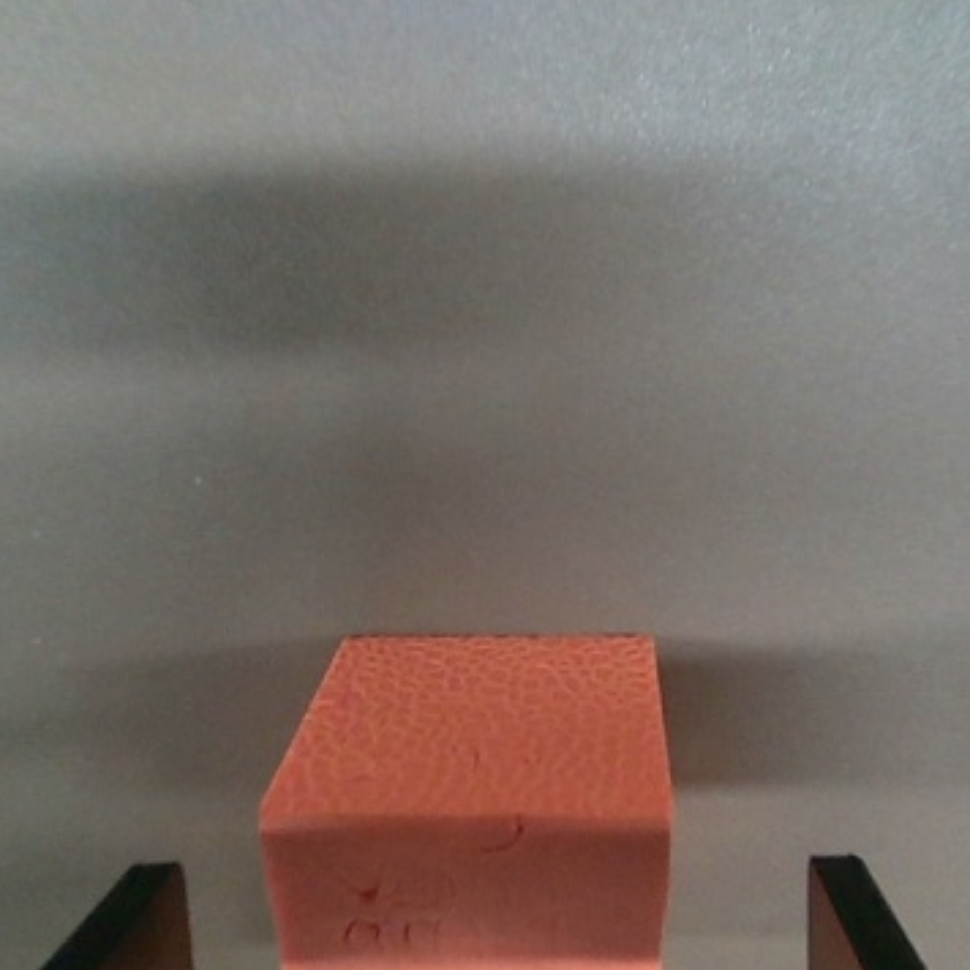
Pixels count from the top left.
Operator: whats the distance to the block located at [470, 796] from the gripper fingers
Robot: 2.7 centimetres
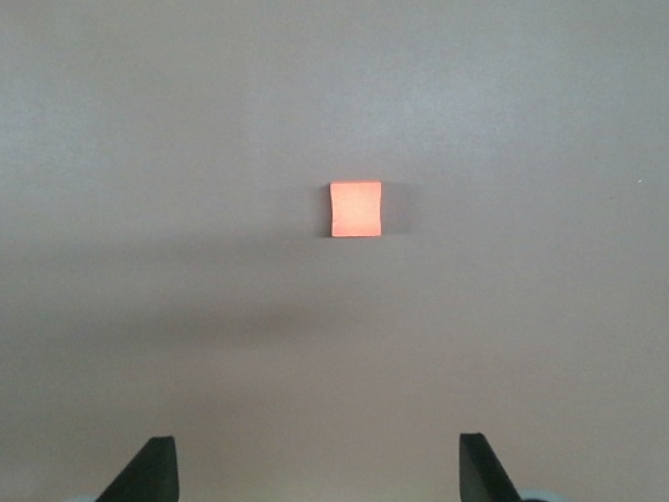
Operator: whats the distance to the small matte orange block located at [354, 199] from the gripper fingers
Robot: 43.5 centimetres
